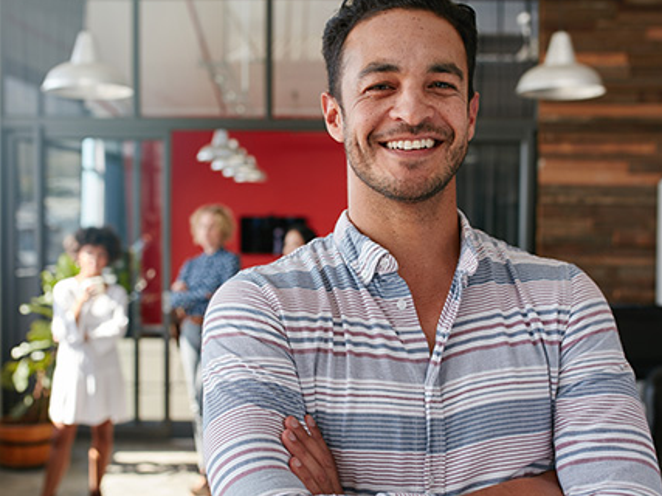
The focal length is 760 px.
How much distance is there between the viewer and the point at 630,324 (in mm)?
4243

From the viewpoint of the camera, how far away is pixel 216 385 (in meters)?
1.18

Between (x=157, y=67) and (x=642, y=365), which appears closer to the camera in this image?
(x=642, y=365)

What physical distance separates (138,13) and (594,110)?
3.46 meters

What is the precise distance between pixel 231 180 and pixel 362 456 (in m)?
9.11

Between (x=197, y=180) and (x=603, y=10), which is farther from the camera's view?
(x=197, y=180)

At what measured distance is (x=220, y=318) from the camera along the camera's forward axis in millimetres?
1226

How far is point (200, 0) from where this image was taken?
573 centimetres

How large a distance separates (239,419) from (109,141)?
5049 mm

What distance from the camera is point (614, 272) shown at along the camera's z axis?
5.67 m

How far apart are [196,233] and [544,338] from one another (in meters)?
4.02

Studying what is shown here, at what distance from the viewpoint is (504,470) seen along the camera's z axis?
47.1 inches

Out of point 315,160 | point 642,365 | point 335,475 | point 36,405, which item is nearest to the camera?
point 335,475

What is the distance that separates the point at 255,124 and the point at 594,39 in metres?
2.58

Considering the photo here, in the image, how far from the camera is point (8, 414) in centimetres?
572

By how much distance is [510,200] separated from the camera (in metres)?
5.77

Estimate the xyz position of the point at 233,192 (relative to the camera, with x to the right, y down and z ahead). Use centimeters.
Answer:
(-130, -73, 1011)

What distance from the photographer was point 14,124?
5.69 metres

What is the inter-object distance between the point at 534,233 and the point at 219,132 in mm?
2587

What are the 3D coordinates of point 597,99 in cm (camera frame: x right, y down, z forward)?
(196, -109, 560)

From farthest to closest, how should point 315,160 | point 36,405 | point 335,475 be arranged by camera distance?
point 315,160, point 36,405, point 335,475

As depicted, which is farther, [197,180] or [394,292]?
[197,180]

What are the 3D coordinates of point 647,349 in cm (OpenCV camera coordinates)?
(177, 57, 425)
